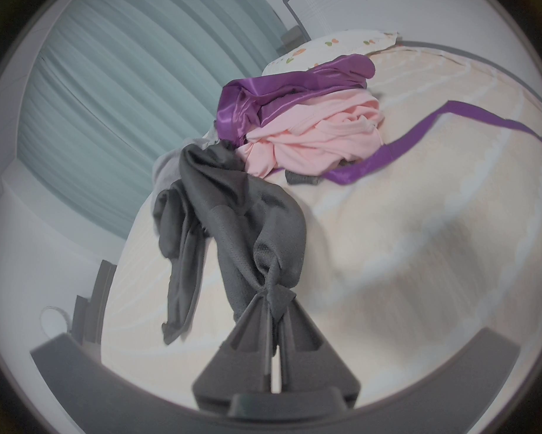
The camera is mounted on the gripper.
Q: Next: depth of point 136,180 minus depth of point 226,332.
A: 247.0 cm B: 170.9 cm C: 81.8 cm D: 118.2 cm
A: D
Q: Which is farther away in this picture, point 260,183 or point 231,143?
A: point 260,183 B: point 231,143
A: B
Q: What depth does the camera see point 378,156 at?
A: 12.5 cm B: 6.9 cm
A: A
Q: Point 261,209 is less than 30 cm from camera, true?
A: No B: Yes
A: B
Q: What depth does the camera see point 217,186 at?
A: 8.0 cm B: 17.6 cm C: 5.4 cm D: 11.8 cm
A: B
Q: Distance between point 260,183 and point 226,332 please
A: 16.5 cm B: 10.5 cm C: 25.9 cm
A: A
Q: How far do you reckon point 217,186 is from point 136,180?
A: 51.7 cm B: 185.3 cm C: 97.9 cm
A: B
